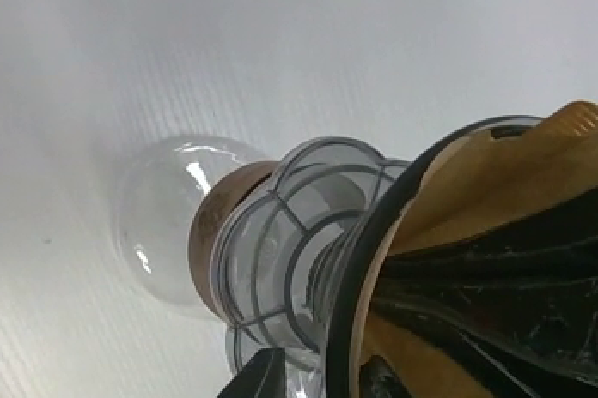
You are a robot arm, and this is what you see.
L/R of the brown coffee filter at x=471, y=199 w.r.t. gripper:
Right.
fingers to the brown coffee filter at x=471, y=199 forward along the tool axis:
3.4 cm.
